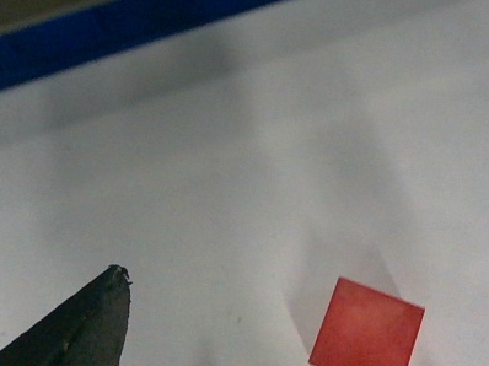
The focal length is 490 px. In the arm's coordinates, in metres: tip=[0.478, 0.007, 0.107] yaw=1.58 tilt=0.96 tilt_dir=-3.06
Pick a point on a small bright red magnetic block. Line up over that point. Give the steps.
Small bright red magnetic block: at (366, 338)
Where the gripper would land: (338, 337)
Offset right in the image: about 0.010 m
Offset up in the image: about 0.000 m
Image right, in the arm's axes = (cos(yaw), sin(yaw)) = (cos(1.58), sin(1.58)) = (-0.009, 1.000)
Image up, in the arm's axes = (-sin(yaw), cos(yaw)) = (-1.000, -0.009)
Move = offset right * image right + offset up * image up = 0.010 * (-0.009, 1.000) + 0.000 * (-1.000, -0.009) = (0.000, 0.010) m
Target = tip + move = (0.478, 0.007) + (0.000, 0.010) = (0.478, 0.017) m
Length of the move = sqrt(0.000^2 + 0.010^2) = 0.010 m
Lined up already (within 0.02 m)? 0.010 < 0.02, so yes
